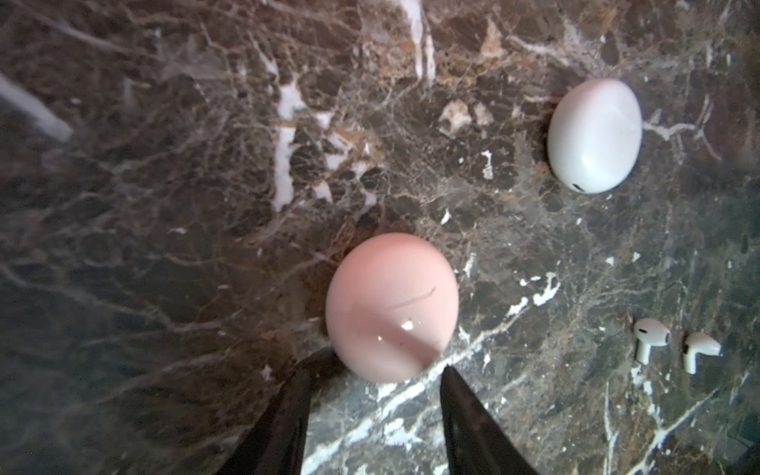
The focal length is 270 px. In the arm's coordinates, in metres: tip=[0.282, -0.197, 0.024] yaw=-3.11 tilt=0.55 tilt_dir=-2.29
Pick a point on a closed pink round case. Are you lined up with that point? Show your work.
Closed pink round case: pixel (390, 305)
Going straight down, the gripper lands at: (369, 383)
Offset right in the picture: about 0.005 m
Offset up in the picture: about 0.028 m
Picture right, in the arm's axes = (cos(yaw), sin(yaw)) = (cos(-3.11), sin(-3.11)) = (-1.000, -0.032)
Picture up, in the arm's axes = (-sin(yaw), cos(yaw)) = (0.032, -1.000)
Move = offset right * picture right + offset up * picture up = 0.005 * (-1.000, -0.032) + 0.028 * (0.032, -1.000) = (-0.004, -0.028) m
Goal = tip + move = (0.282, -0.197) + (-0.004, -0.028) = (0.278, -0.225) m
Length of the move = sqrt((-0.004)^2 + (-0.028)^2) = 0.028 m
Lined up (within 0.02 m)? 0.028 >= 0.02, so no
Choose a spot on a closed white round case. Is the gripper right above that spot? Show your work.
Closed white round case: pixel (594, 135)
Going straight down, the gripper lands at: (369, 383)
Offset right in the picture: about 0.103 m
Offset up in the picture: about 0.088 m
Picture right, in the arm's axes = (cos(yaw), sin(yaw)) = (cos(-3.11), sin(-3.11)) = (-1.000, -0.032)
Picture up, in the arm's axes = (-sin(yaw), cos(yaw)) = (0.032, -1.000)
Move = offset right * picture right + offset up * picture up = 0.103 * (-1.000, -0.032) + 0.088 * (0.032, -1.000) = (-0.100, -0.091) m
Goal = tip + move = (0.282, -0.197) + (-0.100, -0.091) = (0.182, -0.288) m
Length of the move = sqrt((-0.100)^2 + (-0.091)^2) = 0.135 m
Lined up (within 0.02 m)? 0.135 >= 0.02, so no
